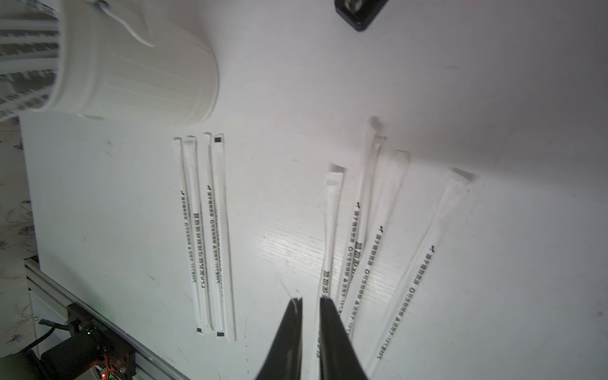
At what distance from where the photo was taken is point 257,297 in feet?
0.801

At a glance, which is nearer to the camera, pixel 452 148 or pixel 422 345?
pixel 452 148

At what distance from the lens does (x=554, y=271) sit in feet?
0.463

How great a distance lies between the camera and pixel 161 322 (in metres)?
0.326

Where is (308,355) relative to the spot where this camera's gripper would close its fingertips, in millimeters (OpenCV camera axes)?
(2, 116, 133)

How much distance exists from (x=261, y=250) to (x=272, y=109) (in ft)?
0.449

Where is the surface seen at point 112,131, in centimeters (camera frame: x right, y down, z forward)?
(-27.7, -7.6, 30.4)

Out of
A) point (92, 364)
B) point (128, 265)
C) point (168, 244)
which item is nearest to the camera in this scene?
point (168, 244)

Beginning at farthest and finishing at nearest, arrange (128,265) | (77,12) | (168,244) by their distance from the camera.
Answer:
(128,265)
(168,244)
(77,12)

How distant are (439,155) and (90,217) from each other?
1.690 ft

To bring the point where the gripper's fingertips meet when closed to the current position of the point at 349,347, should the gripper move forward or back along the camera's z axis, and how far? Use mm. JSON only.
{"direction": "back", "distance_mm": 27}

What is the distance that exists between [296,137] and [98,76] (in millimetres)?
142

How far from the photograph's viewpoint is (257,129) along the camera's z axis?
0.212 m

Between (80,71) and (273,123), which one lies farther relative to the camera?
(273,123)

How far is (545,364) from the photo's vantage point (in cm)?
15.0

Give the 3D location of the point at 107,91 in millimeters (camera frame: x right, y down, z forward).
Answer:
(-138, -63, 148)

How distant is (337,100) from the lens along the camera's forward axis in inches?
7.05

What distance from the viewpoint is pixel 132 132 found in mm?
288

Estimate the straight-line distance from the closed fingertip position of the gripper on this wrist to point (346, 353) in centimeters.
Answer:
3.2

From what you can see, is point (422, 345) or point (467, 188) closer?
point (467, 188)

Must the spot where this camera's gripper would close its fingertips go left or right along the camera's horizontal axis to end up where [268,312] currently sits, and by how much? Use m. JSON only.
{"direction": "left", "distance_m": 0.043}

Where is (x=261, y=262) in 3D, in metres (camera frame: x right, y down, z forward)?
(-0.049, 0.076, 0.235)

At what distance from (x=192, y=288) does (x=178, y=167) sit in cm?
15.1

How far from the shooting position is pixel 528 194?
0.461ft

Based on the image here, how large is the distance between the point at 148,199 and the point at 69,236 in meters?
0.263

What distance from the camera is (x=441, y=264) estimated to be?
6.56 inches

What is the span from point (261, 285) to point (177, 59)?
21.9cm
